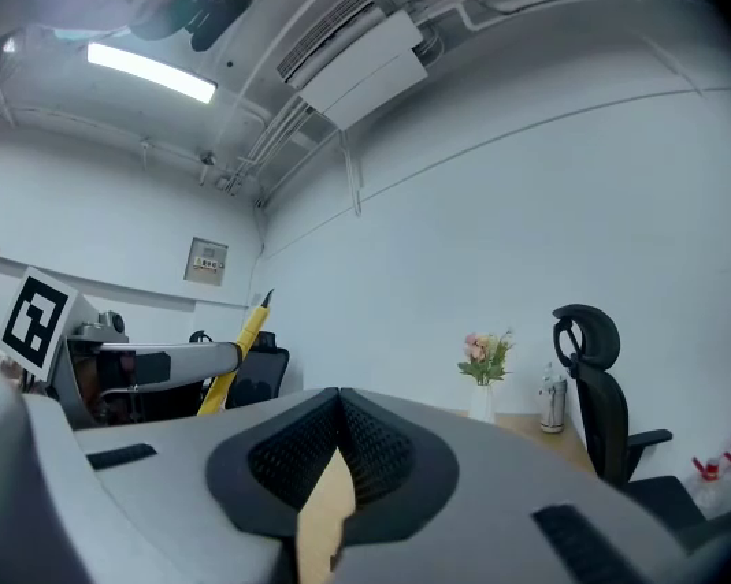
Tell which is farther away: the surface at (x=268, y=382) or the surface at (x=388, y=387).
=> the surface at (x=268, y=382)
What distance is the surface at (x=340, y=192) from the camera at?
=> 1.75 meters
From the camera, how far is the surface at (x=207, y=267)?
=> 2.09 meters
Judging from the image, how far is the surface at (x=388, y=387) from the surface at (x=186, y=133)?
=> 3.25 meters
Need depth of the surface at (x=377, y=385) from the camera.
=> 1.21 meters
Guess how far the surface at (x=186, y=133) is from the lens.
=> 1.49 meters
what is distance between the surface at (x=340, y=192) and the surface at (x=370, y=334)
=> 1.29 meters
